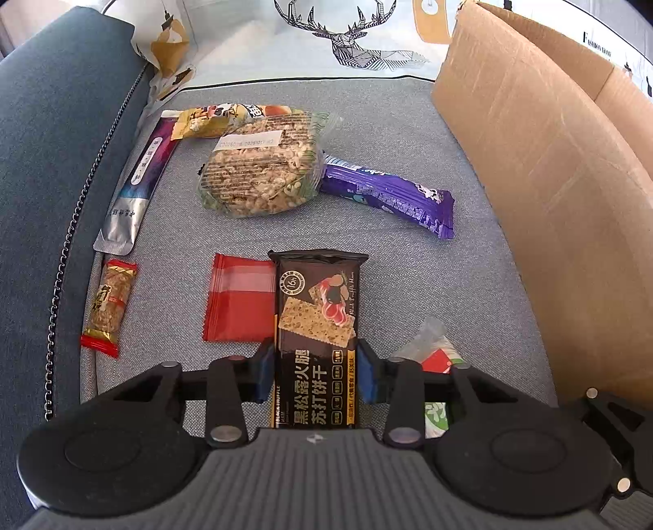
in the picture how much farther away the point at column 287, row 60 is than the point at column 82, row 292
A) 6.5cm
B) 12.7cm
B)
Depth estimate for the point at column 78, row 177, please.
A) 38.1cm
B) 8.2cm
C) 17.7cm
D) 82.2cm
C)
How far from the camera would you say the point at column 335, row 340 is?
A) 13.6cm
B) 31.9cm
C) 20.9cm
A)
